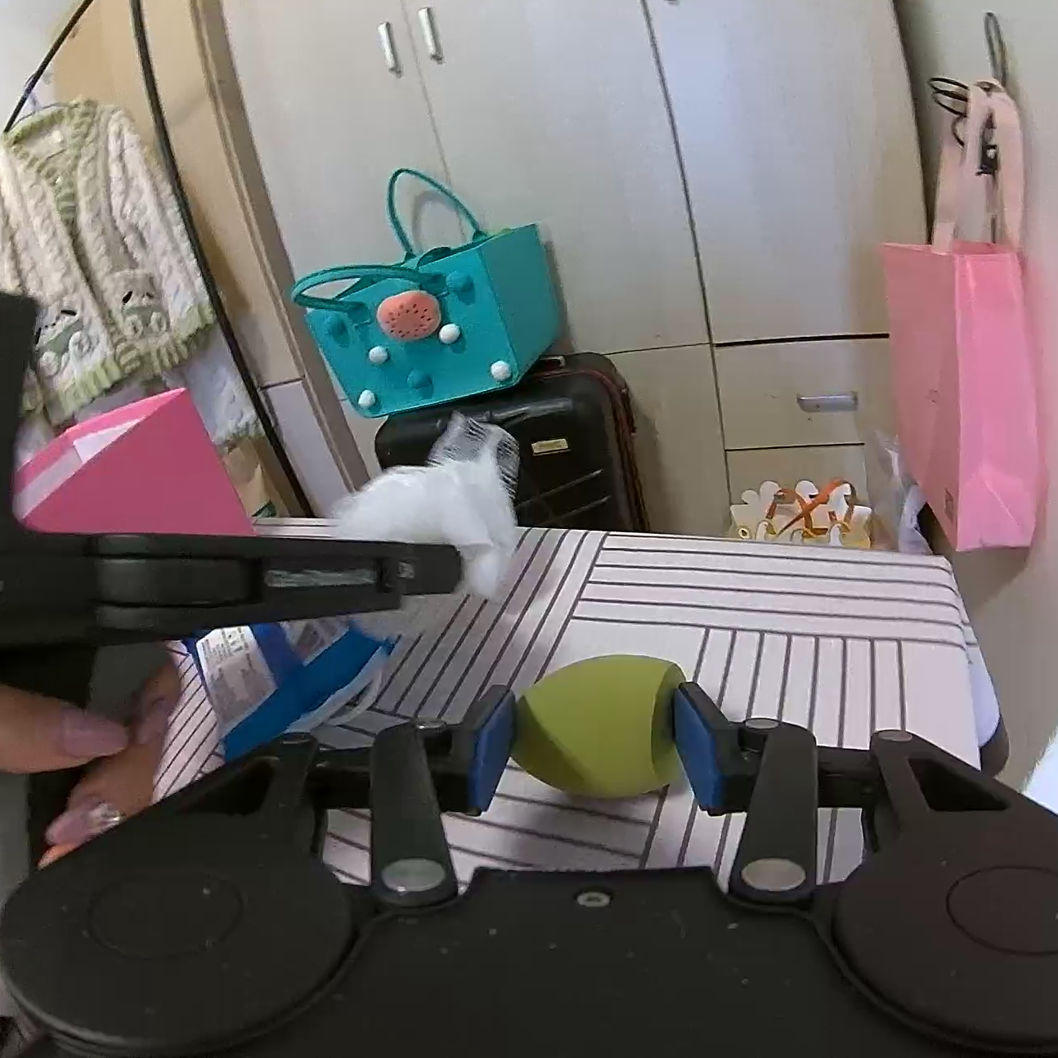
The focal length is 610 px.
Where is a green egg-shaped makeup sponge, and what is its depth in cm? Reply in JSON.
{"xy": [595, 724], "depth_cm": 13.8}
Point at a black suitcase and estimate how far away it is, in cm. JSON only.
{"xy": [567, 414], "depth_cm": 78.0}
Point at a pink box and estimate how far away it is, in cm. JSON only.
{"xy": [136, 469], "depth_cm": 25.5}
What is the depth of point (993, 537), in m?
0.452
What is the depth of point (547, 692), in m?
0.143
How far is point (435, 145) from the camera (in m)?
0.751
